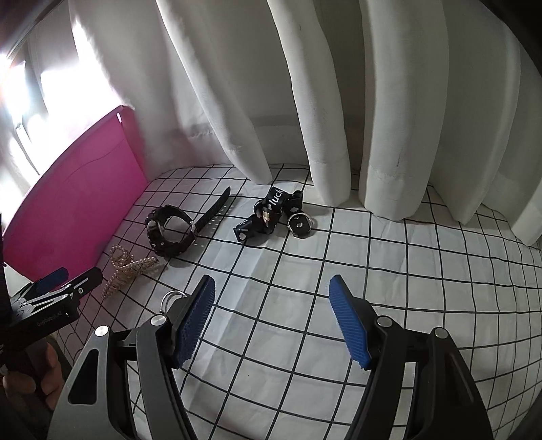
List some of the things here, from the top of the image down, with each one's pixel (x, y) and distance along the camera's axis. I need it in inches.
black lanyard keychain: [268, 210], 9.5 in
black wristwatch: [155, 223], 8.8 in

